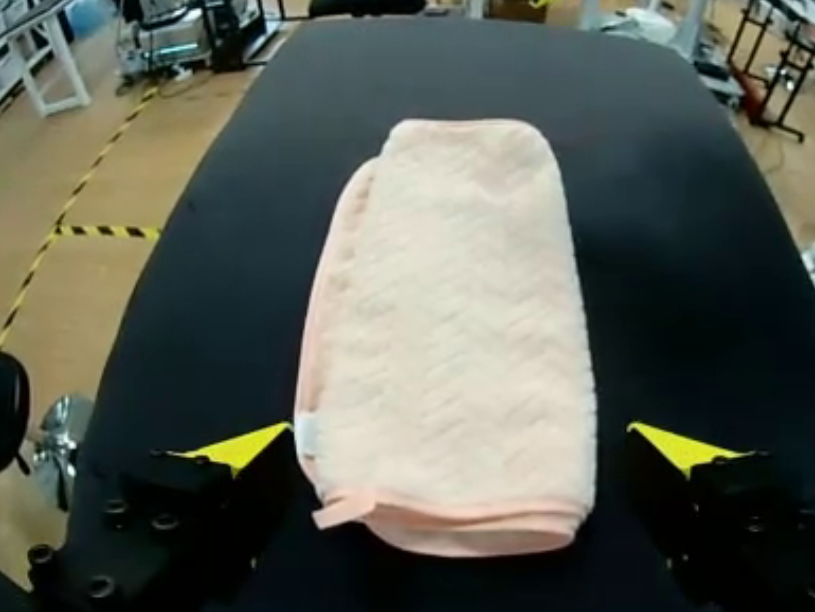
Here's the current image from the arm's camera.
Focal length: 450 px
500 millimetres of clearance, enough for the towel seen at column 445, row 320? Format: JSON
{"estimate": true}

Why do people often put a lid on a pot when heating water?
A lid keeps the heat in, so the water boils faster.

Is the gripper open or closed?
The gripper looks open, with its two yellow tips well apart.

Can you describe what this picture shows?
A folded pale pink towel lies on a black surface between two yellow-tipped gripper parts, with a cluttered room and a wooden-looking floor in the background.

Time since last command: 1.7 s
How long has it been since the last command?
It has been 1.7 s since the last command.

